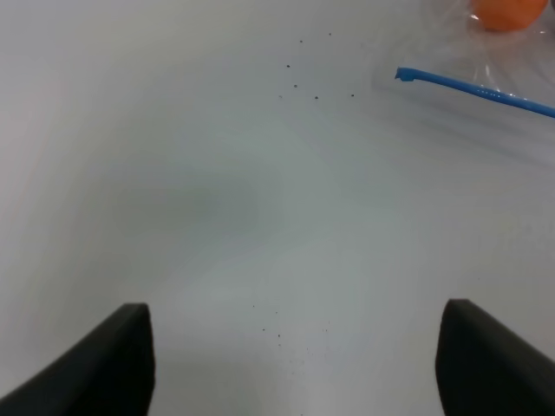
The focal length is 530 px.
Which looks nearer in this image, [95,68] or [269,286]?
[269,286]

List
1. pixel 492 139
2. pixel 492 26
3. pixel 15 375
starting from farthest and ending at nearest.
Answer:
1. pixel 492 26
2. pixel 492 139
3. pixel 15 375

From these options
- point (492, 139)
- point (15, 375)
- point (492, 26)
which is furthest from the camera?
point (492, 26)

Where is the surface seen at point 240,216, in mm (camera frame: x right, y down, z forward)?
(-28, 9, 414)

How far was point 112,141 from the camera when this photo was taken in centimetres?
45.0

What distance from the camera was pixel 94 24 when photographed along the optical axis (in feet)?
1.721

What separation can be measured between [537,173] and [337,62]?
0.203 metres

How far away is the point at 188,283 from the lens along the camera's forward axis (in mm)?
383

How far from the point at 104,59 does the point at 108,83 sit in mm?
32

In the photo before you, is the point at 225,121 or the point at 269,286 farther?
the point at 225,121

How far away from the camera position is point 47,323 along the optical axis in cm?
36.6

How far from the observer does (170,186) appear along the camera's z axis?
1.401 feet

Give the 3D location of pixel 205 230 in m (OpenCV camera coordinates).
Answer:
(-0.055, 0.020, 0.407)

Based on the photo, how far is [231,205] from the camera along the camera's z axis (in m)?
0.419

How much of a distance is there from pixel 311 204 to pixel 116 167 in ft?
0.535

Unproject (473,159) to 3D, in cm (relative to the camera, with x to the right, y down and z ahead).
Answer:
(16.6, -3.9, 44.9)

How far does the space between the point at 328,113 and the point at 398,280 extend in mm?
167

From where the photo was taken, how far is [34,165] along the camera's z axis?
0.435m

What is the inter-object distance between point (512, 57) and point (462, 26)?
2.33 inches

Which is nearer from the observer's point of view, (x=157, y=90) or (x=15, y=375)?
(x=15, y=375)

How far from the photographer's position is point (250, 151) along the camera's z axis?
0.448 metres

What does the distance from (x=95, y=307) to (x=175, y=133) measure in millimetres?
162

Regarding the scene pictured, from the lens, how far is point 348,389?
347mm
